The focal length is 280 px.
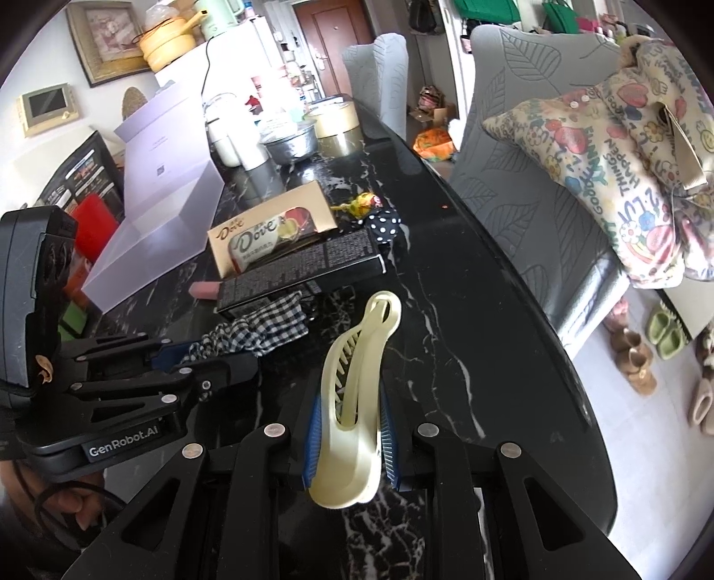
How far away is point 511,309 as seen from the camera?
0.493ft

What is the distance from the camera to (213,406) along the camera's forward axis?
0.527 ft

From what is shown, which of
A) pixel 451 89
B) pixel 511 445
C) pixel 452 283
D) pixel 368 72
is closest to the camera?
pixel 511 445

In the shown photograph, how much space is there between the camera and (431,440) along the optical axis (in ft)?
0.24

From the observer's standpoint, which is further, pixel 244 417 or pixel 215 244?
pixel 215 244

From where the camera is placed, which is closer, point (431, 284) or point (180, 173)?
point (431, 284)

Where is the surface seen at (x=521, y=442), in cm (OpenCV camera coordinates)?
(8.4, 6.8, 10.3)

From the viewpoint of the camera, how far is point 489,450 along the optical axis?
6.7 cm

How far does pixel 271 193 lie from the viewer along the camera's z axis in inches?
13.33

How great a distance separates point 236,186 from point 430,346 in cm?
41.7

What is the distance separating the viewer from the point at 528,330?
0.14 meters

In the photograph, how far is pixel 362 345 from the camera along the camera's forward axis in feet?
0.38

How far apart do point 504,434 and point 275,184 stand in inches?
15.23

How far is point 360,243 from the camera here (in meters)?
0.16

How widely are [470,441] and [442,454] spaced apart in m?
0.06

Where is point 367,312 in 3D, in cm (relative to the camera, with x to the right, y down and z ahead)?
(0.9, 0.4, 14.3)

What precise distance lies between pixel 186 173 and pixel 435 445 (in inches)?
20.99
